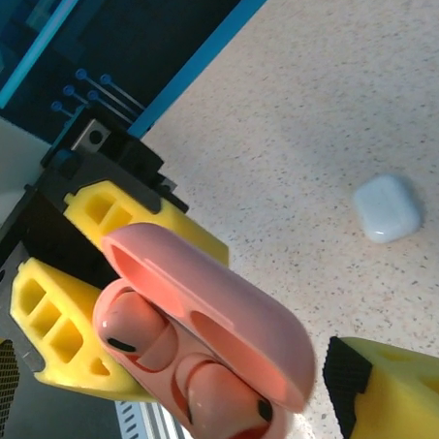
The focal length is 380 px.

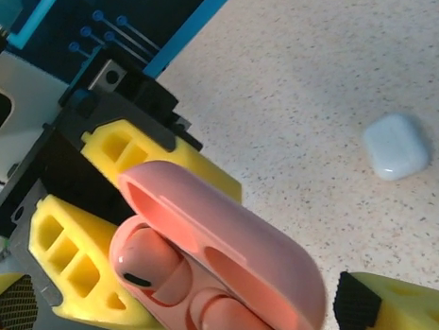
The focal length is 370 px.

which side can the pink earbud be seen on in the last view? Left
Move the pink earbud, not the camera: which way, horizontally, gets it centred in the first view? Right
